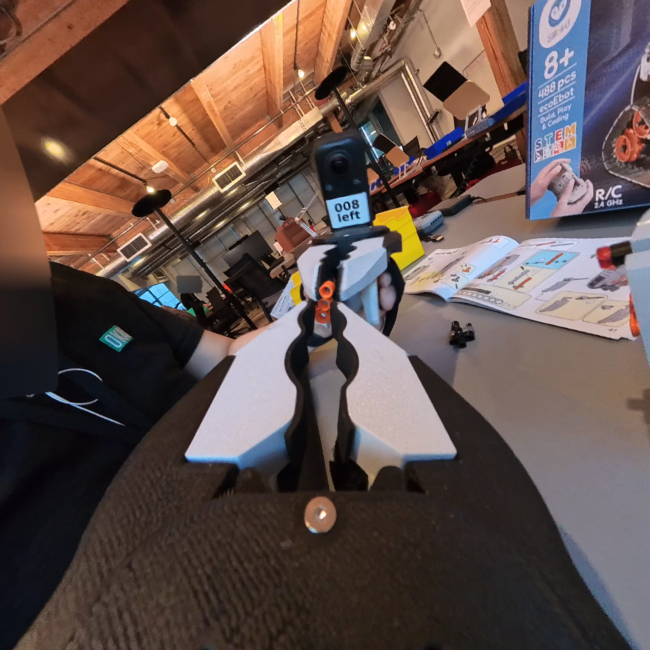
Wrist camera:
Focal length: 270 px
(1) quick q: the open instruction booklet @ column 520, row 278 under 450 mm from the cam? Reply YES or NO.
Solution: YES
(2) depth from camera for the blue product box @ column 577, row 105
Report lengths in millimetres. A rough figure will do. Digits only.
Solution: 272
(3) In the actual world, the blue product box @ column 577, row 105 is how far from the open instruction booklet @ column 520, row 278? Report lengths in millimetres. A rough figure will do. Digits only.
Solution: 175
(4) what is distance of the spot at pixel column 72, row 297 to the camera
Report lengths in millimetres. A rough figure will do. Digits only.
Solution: 320
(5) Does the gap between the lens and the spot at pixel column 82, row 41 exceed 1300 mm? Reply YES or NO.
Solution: YES
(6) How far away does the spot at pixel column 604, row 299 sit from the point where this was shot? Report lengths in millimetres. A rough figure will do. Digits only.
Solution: 213
